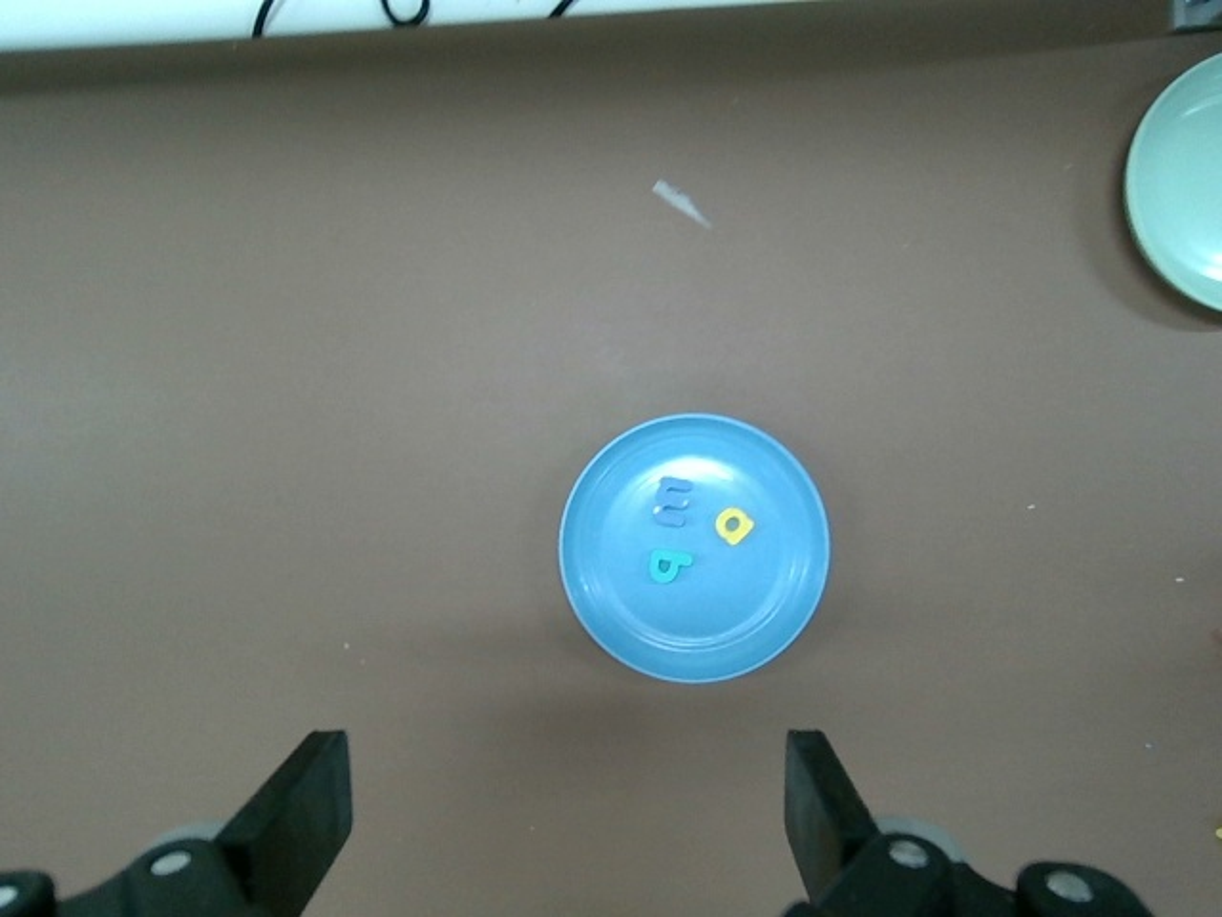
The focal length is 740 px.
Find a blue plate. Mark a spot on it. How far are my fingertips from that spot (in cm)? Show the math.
Where the fingertips would meet: pixel (570, 746), depth ~ 16.4 cm
Blue plate: pixel (694, 526), depth ~ 56.0 cm
Forward = object depth - fingertip depth = 56.0 - 16.4 = 39.6 cm
Right of the fingertips ~ 6.8 cm
Down from the fingertips ~ -1.7 cm
Total distance = sqrt(forward**2 + right**2 + down**2) = sqrt(39.6**2 + 6.8**2 + (-1.7)**2) = 40.2 cm
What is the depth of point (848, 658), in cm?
56.4
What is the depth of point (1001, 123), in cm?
56.1
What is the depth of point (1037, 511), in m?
0.56
